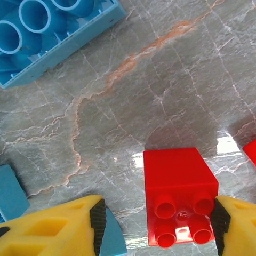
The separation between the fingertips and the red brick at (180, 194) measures 1.3 cm.
